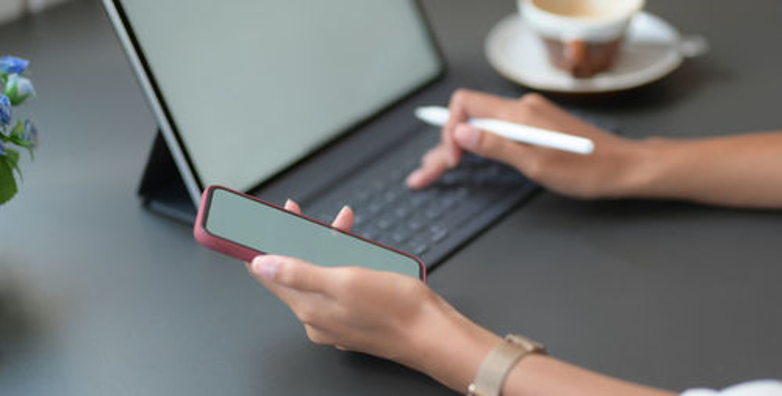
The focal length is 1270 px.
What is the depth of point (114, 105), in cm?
103.4
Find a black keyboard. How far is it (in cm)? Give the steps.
Pixel: (424, 207)
Endpoints: (305, 205), (535, 188)
Span in pixels = √((535 − 305)² + (205 − 188)²) = 231 px
Real span ≈ 16.1 cm
Distance = focal length × real span / span in pixels = 1270 × 16.1 / 231 = 88.5 cm
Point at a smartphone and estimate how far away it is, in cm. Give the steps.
Pixel: (288, 235)
Endpoints: (199, 213), (424, 268)
Span in pixels = √((424 − 199)² + (268 − 213)²) = 232 px
Real span ≈ 13.6 cm
Distance = focal length × real span / span in pixels = 1270 × 13.6 / 232 = 74.4 cm
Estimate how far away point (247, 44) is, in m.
0.893
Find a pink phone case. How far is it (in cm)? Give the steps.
Pixel: (252, 252)
Endpoints: (196, 224), (424, 265)
Span in pixels = √((424 − 196)² + (265 − 224)²) = 232 px
Real span ≈ 13.2 cm
Distance = focal length × real span / span in pixels = 1270 × 13.2 / 232 = 72.3 cm
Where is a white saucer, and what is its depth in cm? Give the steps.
Pixel: (626, 74)
Endpoints: (488, 58), (704, 50)
Span in pixels = √((704 − 488)² + (58 − 50)²) = 216 px
Real span ≈ 17.4 cm
Distance = focal length × real span / span in pixels = 1270 × 17.4 / 216 = 102.3 cm
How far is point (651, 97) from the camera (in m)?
0.992
